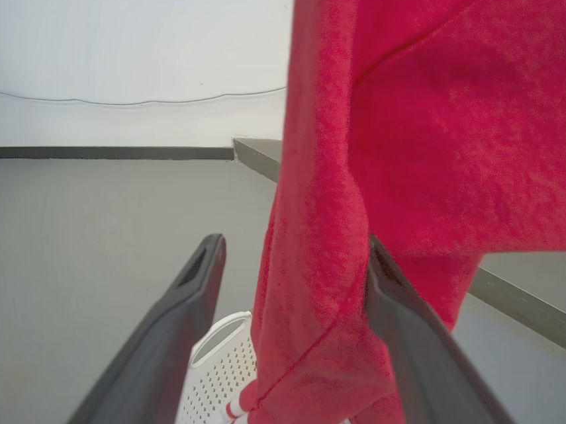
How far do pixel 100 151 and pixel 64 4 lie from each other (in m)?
0.447

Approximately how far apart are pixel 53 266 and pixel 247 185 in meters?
0.539

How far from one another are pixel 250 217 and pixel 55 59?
0.740 meters

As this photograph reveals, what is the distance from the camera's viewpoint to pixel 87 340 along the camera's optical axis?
1.871 feet

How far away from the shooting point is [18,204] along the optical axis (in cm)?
88.4

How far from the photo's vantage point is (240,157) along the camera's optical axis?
3.638 feet

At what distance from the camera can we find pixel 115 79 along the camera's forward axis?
960 mm

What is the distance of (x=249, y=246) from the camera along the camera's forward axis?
78.9 centimetres

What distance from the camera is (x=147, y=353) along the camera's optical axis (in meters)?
0.066

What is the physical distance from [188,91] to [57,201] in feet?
1.633

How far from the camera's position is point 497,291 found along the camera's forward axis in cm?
64.8

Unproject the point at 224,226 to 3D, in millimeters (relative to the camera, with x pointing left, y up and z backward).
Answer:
(153, -39, -838)

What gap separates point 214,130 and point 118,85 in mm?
314

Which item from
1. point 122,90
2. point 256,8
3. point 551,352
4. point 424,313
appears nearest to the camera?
point 424,313

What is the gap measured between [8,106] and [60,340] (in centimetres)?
88.2

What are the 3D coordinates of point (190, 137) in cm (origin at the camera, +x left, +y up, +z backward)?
(31.1, 24.9, -109.2)

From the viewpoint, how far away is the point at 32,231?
2.603 feet

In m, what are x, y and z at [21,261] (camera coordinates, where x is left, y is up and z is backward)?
(0.597, -0.114, -0.712)

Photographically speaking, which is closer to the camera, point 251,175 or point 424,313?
point 424,313

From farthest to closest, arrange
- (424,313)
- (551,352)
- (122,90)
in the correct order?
1. (122,90)
2. (551,352)
3. (424,313)

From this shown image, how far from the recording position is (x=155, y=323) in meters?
0.073

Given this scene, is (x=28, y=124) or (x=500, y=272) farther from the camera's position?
(x=28, y=124)

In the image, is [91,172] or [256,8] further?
[91,172]
